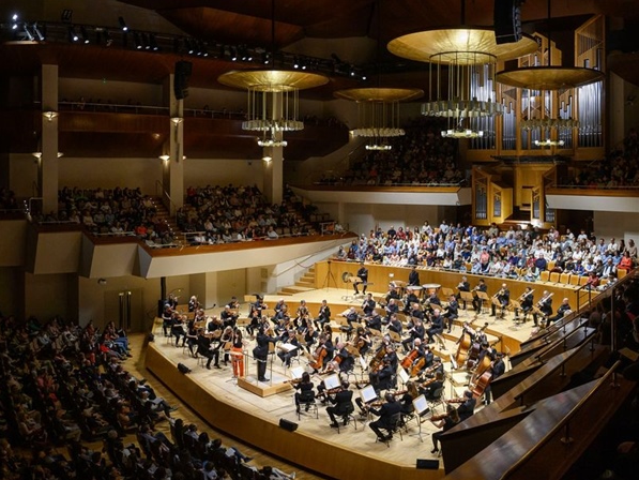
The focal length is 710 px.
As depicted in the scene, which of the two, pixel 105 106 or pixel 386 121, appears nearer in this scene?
pixel 105 106

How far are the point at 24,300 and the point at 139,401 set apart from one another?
28.5 feet

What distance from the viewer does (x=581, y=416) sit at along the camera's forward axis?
545cm

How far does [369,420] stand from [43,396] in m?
5.98

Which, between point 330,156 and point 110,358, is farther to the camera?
point 330,156

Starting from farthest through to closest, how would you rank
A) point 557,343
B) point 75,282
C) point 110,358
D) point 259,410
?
1. point 75,282
2. point 110,358
3. point 259,410
4. point 557,343

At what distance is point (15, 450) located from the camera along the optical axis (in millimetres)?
11801

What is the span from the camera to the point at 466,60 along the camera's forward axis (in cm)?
1098

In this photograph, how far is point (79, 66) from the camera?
2024cm

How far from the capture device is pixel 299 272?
23.7 m

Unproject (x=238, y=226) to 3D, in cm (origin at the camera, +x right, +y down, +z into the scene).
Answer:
(-253, -42, 2194)

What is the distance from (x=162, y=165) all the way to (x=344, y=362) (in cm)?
1278

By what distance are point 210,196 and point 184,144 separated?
1.89m

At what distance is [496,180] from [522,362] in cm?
1444

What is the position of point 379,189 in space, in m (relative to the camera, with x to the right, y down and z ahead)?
(2.05, -1.74, 24.10)

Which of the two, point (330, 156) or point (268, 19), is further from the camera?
point (330, 156)

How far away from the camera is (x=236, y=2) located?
2117cm

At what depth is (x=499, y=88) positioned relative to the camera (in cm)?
2254

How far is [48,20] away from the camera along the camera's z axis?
67.0 feet

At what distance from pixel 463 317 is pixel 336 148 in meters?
10.9

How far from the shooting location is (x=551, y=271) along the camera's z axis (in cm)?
1799

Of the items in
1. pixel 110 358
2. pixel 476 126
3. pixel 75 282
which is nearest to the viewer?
pixel 110 358

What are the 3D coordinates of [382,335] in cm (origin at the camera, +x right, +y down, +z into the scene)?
(138, 209, 1543)
